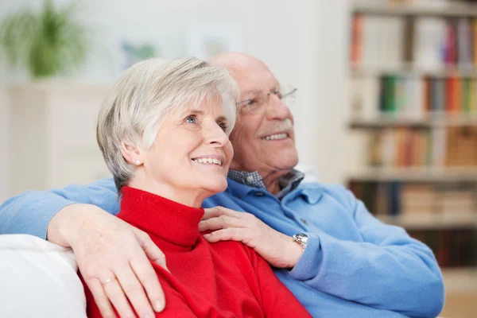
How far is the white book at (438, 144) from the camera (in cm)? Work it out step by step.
Edges: (439, 127), (438, 166)
Physical size ≈ 27.6 cm
Size in pixels = √((439 - 438)² + (166 - 127)²) = 39 px
Focal length ≈ 580 px
Depth = focal length × physical size / size in pixels = 580 × 27.6 / 39 = 410.5 cm
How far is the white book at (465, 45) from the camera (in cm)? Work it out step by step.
Edges: (464, 18), (464, 65)
Physical size ≈ 33.9 cm
Size in pixels = 65 - 18 = 47 px
Depth = focal length × physical size / size in pixels = 580 × 33.9 / 47 = 418.3 cm
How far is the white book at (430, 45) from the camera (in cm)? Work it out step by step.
Edges: (431, 18), (428, 67)
Physical size ≈ 34.9 cm
Size in pixels = √((431 - 428)² + (67 - 18)²) = 49 px
Depth = focal length × physical size / size in pixels = 580 × 34.9 / 49 = 413.1 cm
